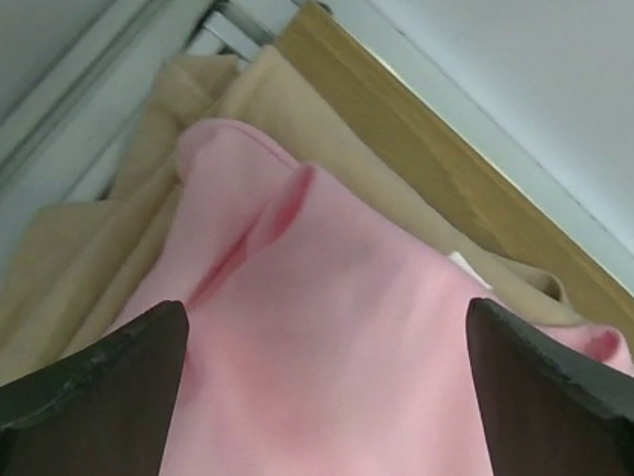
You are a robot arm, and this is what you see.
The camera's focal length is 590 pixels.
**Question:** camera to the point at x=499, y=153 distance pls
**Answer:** About 12.3in from the camera.

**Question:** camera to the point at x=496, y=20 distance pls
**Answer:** About 10.2in from the camera.

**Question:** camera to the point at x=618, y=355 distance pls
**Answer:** About 9.5in from the camera.

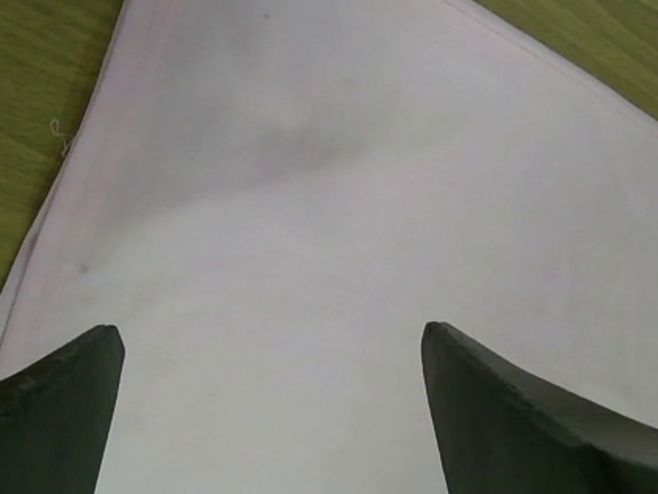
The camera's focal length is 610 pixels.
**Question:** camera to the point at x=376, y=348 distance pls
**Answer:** About 11.2in from the camera.

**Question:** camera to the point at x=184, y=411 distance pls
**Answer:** About 10.4in from the camera.

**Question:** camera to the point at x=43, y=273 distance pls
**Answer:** About 8.9in from the camera.

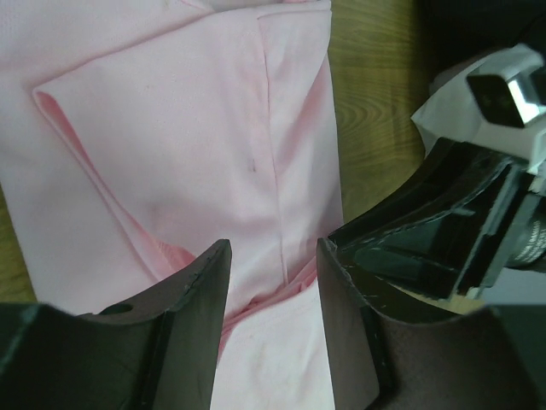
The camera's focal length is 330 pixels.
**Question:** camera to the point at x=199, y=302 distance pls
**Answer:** About 3.6in from the camera.

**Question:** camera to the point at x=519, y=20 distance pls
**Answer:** About 12.6in from the camera.

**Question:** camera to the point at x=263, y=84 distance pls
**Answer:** About 8.3in from the camera.

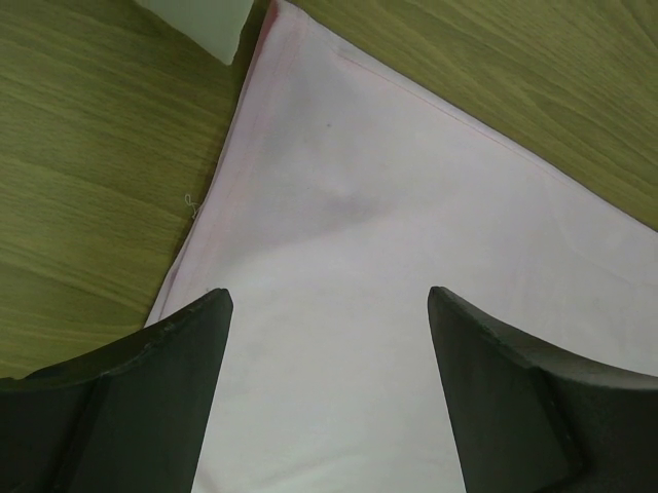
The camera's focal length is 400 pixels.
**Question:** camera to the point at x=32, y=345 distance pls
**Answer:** About 8.6in from the camera.

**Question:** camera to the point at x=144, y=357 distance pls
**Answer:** About 3.3in from the camera.

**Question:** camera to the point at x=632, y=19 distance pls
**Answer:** About 9.8in from the camera.

